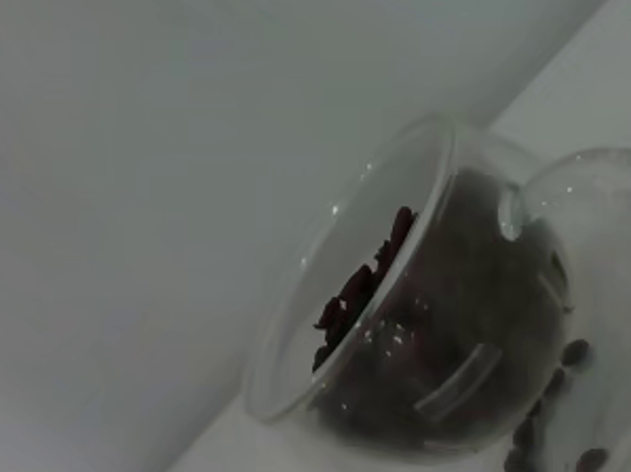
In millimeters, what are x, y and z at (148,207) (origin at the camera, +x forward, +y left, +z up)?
(587, 76, 13)

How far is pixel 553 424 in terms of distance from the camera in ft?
1.048

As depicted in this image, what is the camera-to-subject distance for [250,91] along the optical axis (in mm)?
544

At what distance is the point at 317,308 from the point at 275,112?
8.85 inches

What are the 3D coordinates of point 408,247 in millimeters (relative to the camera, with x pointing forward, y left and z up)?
(277, -20, -3)

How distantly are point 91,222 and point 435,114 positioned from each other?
0.560 ft

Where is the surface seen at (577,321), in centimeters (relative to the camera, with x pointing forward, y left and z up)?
(30.8, -6.3, -2.0)

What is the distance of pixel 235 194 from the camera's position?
57.7 centimetres

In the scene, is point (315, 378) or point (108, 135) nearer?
point (315, 378)

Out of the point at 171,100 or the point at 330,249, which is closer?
the point at 330,249

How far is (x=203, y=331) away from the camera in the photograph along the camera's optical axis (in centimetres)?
62.8

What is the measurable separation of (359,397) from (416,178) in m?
0.067

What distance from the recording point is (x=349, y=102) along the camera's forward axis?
0.542 m

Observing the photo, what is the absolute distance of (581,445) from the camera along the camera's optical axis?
320 mm

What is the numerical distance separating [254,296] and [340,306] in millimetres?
287

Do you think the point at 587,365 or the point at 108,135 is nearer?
the point at 587,365

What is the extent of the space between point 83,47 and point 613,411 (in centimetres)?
30.7

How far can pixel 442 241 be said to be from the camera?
27.7 centimetres

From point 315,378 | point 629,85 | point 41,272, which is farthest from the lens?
point 41,272

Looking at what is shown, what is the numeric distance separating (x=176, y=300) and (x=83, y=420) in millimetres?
99

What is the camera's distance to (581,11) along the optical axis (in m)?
0.505

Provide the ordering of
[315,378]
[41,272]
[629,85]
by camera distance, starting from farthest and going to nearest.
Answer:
[41,272], [629,85], [315,378]

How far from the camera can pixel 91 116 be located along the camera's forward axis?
22.04 inches
